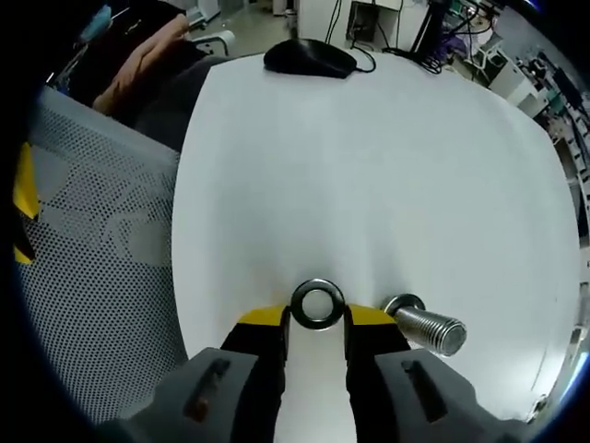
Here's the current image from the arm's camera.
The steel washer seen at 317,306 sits 12 centimetres from the camera.
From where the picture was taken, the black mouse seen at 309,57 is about 17 centimetres away.
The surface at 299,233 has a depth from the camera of 14 centimetres.
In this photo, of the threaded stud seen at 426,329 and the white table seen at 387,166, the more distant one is the white table.
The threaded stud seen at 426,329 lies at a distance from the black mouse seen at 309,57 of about 27 centimetres.
